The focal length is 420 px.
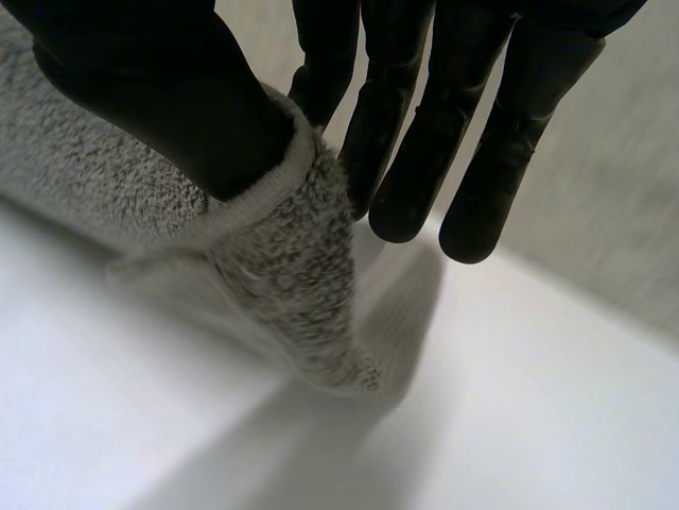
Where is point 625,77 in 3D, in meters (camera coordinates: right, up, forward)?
(0.359, 0.216, 0.512)

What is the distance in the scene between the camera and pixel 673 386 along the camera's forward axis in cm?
46.0

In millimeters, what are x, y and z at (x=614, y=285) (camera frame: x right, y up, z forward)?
(382, -46, 567)

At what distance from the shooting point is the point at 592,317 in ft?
1.760

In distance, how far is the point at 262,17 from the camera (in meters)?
0.749

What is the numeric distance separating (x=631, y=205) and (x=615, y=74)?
16.6cm

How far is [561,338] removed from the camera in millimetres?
443

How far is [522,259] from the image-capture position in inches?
24.39

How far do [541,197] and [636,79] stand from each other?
0.175 m

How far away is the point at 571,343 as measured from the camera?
44.2 centimetres

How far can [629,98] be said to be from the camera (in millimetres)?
514

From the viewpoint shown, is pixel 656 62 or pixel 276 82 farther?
pixel 276 82

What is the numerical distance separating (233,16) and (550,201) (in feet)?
2.117

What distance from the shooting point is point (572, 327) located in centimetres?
48.6

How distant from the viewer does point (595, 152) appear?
1.786ft

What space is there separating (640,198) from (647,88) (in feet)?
0.436

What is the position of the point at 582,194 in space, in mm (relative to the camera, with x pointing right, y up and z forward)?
(335, 77, 562)

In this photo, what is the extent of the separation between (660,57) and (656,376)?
37.2 centimetres

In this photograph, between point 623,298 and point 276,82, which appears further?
point 276,82

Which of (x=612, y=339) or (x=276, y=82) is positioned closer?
(x=612, y=339)

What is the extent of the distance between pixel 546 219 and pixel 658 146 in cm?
15.2
